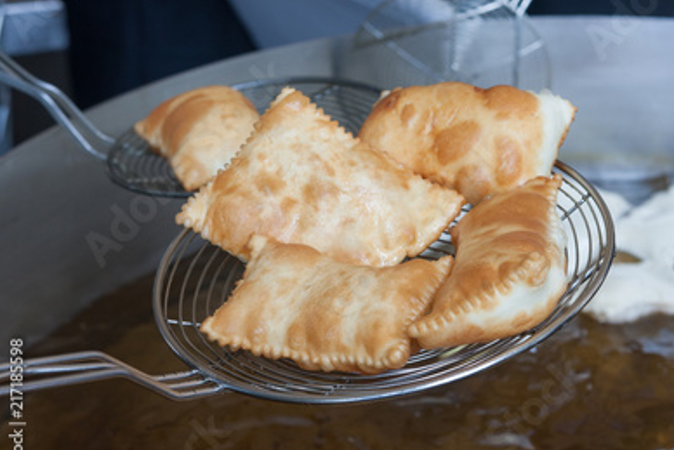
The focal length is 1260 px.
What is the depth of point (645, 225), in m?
0.818
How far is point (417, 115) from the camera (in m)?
0.620
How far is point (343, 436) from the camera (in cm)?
65.8
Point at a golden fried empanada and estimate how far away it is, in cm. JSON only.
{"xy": [320, 193], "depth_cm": 58.1}
